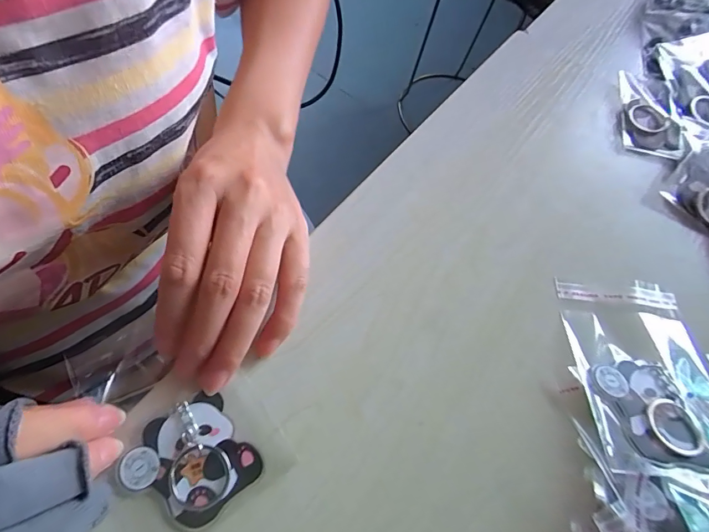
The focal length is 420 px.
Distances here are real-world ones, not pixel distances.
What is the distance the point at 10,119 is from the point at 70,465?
0.136 meters

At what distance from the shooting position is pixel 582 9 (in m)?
0.366

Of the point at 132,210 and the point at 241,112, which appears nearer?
the point at 132,210

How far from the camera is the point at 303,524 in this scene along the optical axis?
0.178m

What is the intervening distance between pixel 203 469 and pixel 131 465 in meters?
0.030

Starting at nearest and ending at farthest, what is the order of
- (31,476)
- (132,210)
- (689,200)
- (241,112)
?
1. (31,476)
2. (132,210)
3. (241,112)
4. (689,200)

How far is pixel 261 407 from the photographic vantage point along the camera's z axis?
0.627 feet

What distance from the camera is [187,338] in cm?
17.6

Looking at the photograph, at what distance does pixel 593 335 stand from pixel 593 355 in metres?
0.011

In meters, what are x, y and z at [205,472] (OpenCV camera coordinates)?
(-0.065, 0.089, 0.174)

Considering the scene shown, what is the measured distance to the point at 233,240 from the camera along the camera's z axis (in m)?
0.178

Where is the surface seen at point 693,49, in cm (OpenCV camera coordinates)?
(34.8, -22.5, 46.7)

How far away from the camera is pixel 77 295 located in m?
0.240

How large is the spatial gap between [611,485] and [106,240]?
281 mm

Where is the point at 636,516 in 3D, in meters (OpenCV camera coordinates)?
(0.119, 0.107, 0.190)

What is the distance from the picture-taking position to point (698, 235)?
284mm

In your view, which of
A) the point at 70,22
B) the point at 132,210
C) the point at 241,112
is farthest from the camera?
the point at 241,112

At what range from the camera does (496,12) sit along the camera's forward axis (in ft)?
3.967

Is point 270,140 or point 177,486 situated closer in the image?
point 177,486

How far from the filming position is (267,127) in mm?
254

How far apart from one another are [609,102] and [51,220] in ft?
1.215

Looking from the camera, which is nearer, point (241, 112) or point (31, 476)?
point (31, 476)

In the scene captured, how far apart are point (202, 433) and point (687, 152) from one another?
13.74 inches
